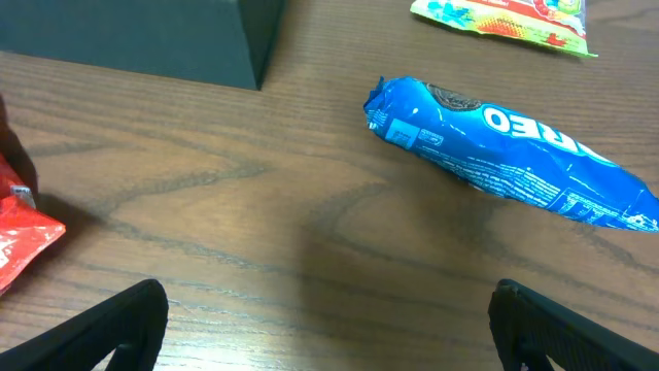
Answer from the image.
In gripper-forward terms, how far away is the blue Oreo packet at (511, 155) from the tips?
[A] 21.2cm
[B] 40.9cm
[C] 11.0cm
C
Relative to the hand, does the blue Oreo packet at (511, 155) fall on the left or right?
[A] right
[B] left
A
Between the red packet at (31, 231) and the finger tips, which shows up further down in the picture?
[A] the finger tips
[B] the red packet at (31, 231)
A
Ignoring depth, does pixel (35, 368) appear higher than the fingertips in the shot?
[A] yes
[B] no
B
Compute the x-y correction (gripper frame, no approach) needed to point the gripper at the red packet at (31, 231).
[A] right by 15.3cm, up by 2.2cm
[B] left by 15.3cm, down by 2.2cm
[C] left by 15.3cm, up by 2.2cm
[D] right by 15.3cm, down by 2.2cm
B
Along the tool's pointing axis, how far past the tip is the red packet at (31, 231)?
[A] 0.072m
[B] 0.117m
A
